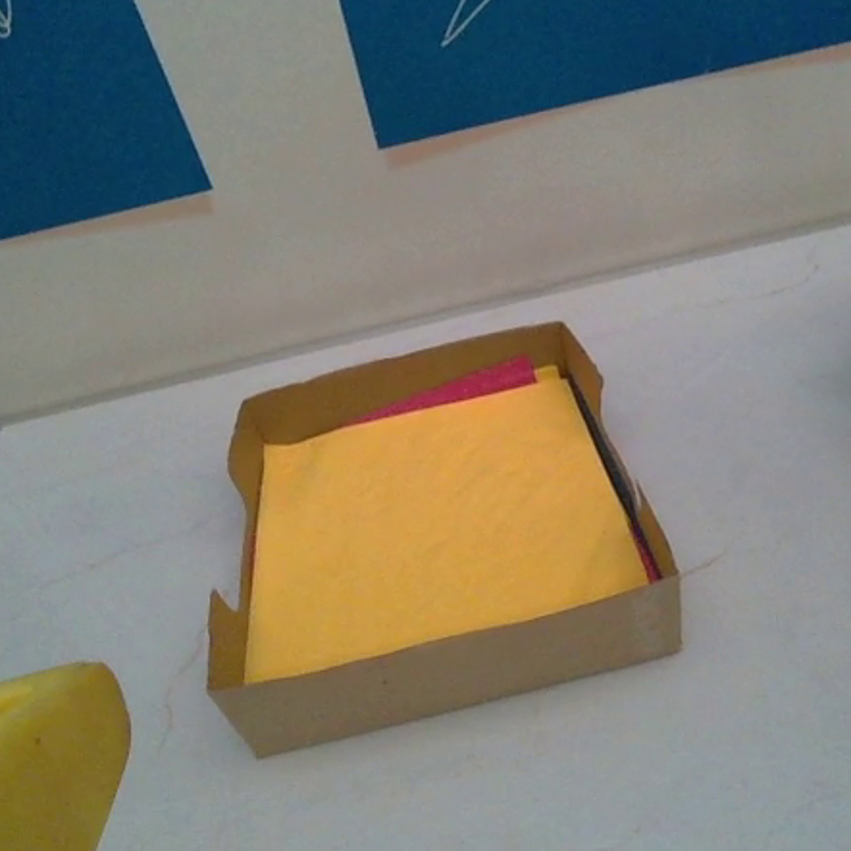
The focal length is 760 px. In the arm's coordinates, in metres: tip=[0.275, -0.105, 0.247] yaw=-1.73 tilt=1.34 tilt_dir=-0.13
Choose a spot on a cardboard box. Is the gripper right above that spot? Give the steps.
Cardboard box: pixel (434, 678)
Going straight down, the gripper lands: below the image
Error right in the image ~ -0.056 m
Error up in the image ~ 0.132 m
Image right, in the arm's axes = (cos(yaw), sin(yaw)) = (cos(-1.73), sin(-1.73)) = (-0.159, -0.987)
Image up, in the arm's axes = (-sin(yaw), cos(yaw)) = (0.987, -0.159)
Move = error right * image right + error up * image up = -0.056 * (-0.159, -0.987) + 0.132 * (0.987, -0.159) = (0.139, 0.034) m
Goal = tip + move = (0.275, -0.105) + (0.139, 0.034) = (0.414, -0.071) m
Length of the move = sqrt(0.139**2 + 0.034**2) = 0.143 m
Lined up (within 0.02 m)? 0.143 >= 0.02, so no
